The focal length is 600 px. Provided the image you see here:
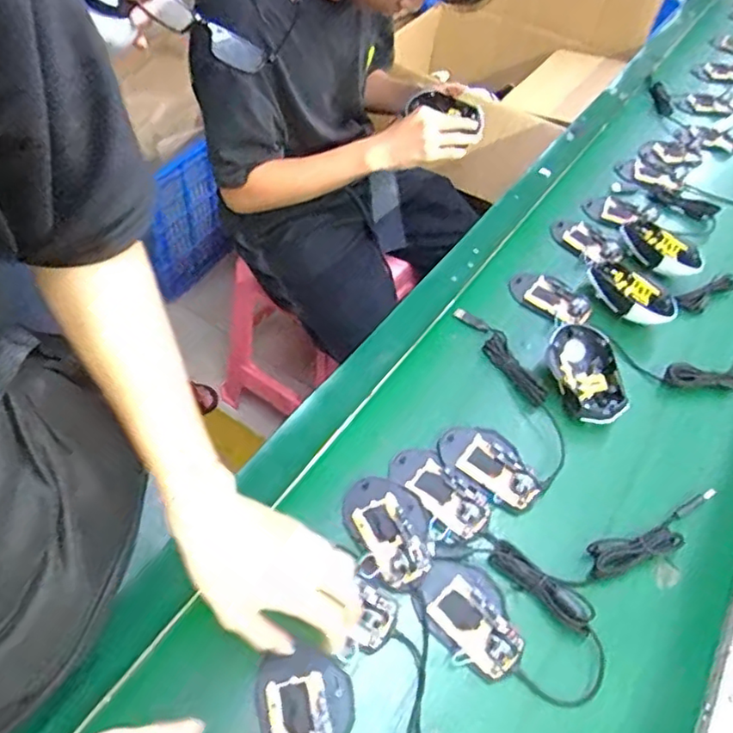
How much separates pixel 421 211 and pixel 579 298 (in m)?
0.47

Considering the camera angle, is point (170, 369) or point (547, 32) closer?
point (170, 369)

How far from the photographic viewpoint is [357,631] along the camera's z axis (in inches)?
19.85

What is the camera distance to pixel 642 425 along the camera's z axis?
693mm

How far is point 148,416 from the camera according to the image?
1.328 ft

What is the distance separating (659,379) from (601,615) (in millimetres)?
279

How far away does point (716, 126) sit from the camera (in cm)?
106.6

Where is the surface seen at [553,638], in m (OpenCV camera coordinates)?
(0.163, 0.237, 0.524)

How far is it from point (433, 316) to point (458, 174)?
1.896ft

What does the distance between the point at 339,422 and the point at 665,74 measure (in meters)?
1.06

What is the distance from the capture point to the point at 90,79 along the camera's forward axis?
30.2cm

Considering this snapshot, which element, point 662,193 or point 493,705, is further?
point 662,193

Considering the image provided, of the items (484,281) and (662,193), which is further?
(662,193)

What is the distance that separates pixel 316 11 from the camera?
0.85 m

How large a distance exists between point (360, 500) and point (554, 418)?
24.3 centimetres

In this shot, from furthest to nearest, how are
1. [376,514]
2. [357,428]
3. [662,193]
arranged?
1. [662,193]
2. [357,428]
3. [376,514]

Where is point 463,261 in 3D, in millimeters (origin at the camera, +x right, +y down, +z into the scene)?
(130, -142, 813)

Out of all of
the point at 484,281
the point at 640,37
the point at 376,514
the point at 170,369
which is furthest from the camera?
the point at 640,37

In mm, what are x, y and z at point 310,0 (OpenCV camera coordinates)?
(-78, -510, 840)

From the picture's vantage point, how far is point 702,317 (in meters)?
0.78

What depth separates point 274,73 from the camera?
85.1 centimetres

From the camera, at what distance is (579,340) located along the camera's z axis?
70.8cm

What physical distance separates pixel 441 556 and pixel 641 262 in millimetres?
507
